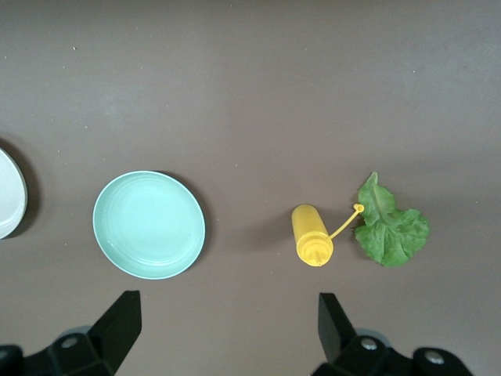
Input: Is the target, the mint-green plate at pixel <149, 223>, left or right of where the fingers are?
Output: left
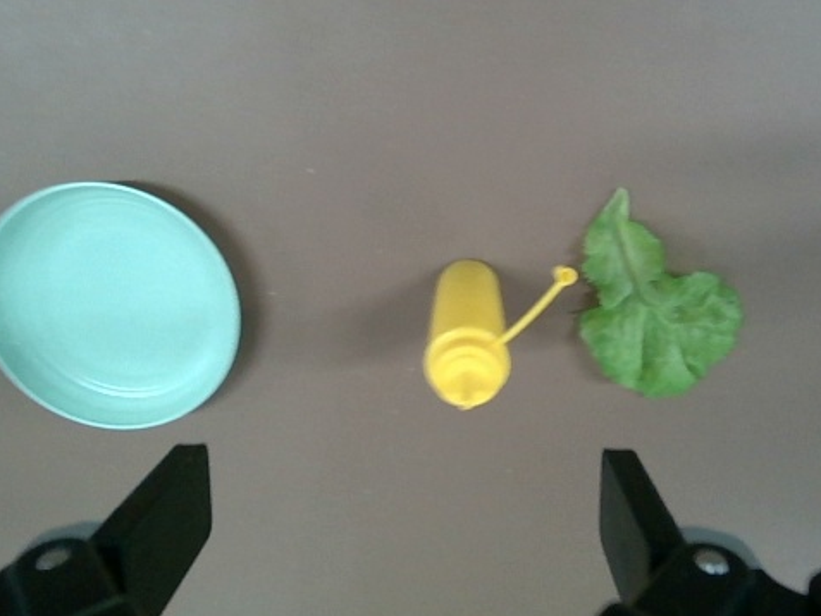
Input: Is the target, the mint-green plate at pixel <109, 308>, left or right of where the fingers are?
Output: left
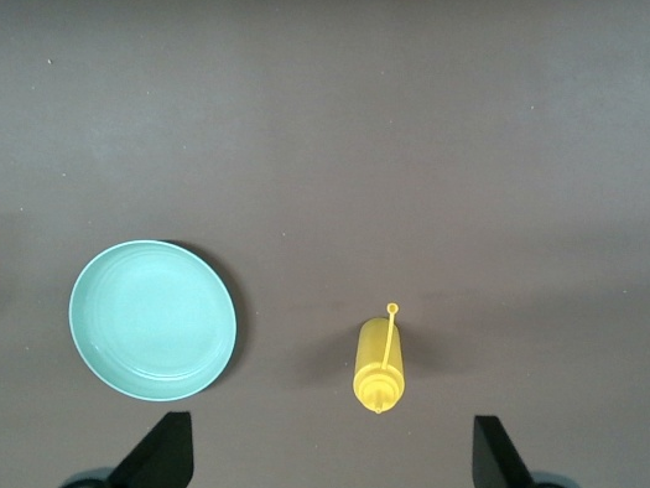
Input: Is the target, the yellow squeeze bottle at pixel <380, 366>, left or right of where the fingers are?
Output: right
